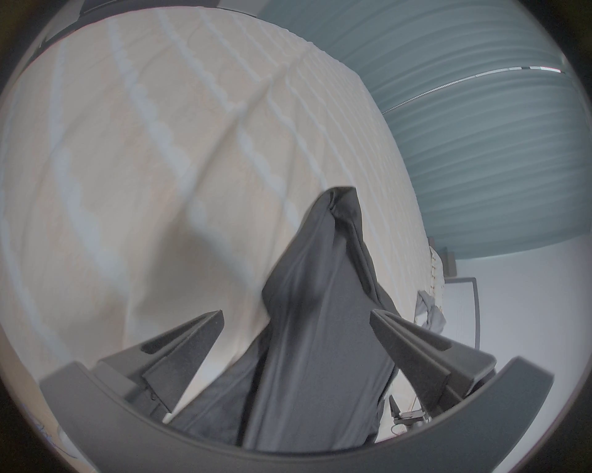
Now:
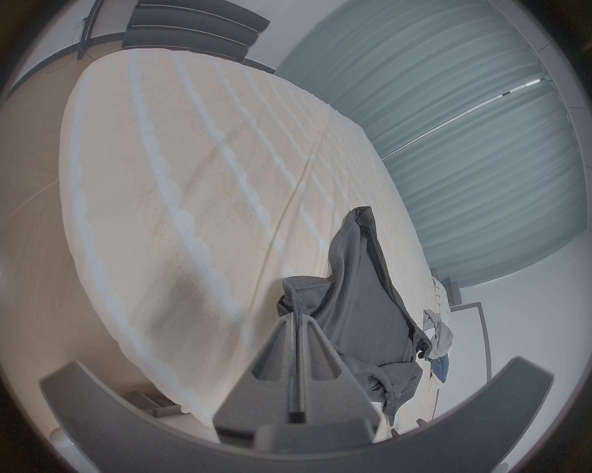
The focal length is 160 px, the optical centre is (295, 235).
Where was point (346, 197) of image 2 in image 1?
[317, 170]
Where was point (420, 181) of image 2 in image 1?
[424, 142]
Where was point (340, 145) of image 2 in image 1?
[319, 89]
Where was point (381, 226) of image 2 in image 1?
[375, 204]
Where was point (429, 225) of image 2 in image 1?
[430, 190]
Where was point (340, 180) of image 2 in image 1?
[310, 141]
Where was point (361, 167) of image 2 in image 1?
[351, 120]
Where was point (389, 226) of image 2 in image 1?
[386, 201]
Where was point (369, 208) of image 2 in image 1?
[352, 190]
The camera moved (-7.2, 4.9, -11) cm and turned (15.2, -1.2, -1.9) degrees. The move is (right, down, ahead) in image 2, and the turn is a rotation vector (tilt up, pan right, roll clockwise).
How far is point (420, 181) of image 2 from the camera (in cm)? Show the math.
Same point in image 1: (424, 142)
Lens distortion: too large to triangulate
Estimated depth ≈ 117.2 cm
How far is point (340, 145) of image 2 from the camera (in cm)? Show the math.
Same point in image 1: (319, 89)
Lens distortion: too large to triangulate
Estimated depth ≈ 44.0 cm
